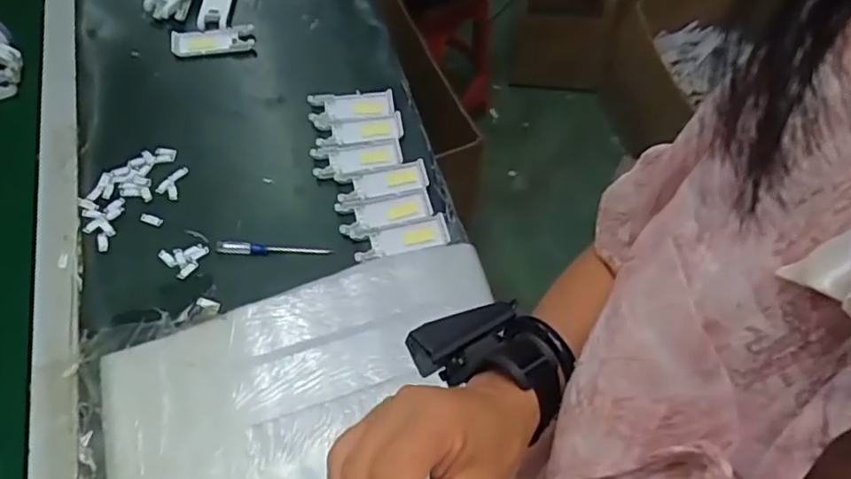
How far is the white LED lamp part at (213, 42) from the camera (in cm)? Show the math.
Edge pixels: (170, 45), (254, 38)
Actual size: about 11.4 cm
Apparent size = sqrt((254 - 170)^2 + (45 - 38)^2) = 84 px
Focal length: about 610 px
Depth = focal length * actual size / apparent size = 610 * 11.4 / 84 = 82.8 cm
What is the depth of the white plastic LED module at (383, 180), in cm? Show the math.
Edge pixels: (338, 196), (427, 174)
Actual size: about 10.8 cm
Apparent size = sqrt((427 - 338)^2 + (196 - 174)^2) = 92 px
Depth = focal length * actual size / apparent size = 610 * 10.8 / 92 = 71.6 cm
